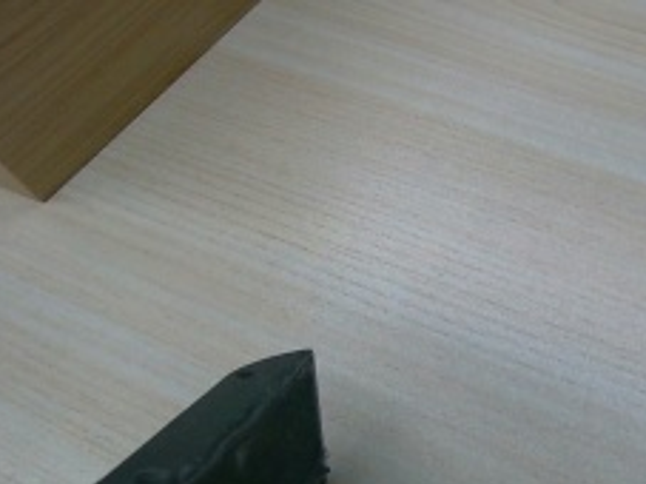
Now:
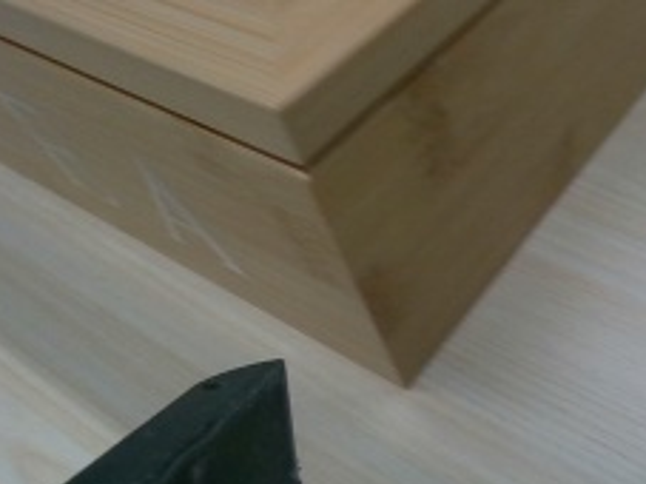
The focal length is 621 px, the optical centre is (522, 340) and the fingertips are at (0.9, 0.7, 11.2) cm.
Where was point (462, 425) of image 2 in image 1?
[110, 234]
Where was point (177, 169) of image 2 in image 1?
out of view
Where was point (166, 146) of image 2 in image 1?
out of view
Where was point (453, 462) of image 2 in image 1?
[92, 275]
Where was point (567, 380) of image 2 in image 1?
[249, 176]
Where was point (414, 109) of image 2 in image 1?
out of view
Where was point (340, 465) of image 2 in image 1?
out of view
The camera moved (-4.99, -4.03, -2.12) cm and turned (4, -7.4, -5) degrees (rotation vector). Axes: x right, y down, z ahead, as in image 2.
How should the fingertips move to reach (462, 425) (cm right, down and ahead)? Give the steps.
Same point in image 1: (110, 234)
Lens distortion: small
With the camera's turn undone = (110, 234) rotated by (-4, 7.4, 5) degrees = (228, 255)
Disparity in x = 228 - 462 = -234 px
Pixels from centre = 228 - 522 = -294 px
Depth = (focal length * move right - pixels from centre * move ahead) / disparity = (621 * (-4.99) - (-294) * (-2.12)) / (-234) = (-3098.79 - 623.28) / (-234) = -3722.07 / (-234) = 15.9 cm
Right of the camera = (x - centre x) * depth / focal length = (462 - 522) * 15.9 / 621 = -1.5 cm
Down from the camera = (y - centre y) * depth / focal length = (425 - 340) * 15.9 / 621 = 2.2 cm
Offset = (right, down, depth) - fingertips = (-1.5, 2.2, 15.9) - (0.9, 0.7, 11.2) = (-2.4, 1.5, 4.7) cm
If I closed now, would that point be between the fingertips? no
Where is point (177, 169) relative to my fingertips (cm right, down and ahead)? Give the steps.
Same point in image 1: out of view, so can't triangulate
Depth ~ 13.4 cm
Right of the camera = (x - centre x) * depth / focal length = (177 - 522) * 13.4 / 621 = -7.4 cm
Down from the camera = (y - centre y) * depth / focal length = (169 - 340) * 13.4 / 621 = -3.7 cm
Offset = (right, down, depth) - fingertips = (-7.4, -3.7, 13.4) - (0.9, 0.7, 11.2) = (-8.3, -4.4, 2.2) cm
If I closed now, would that point be between the fingertips? no
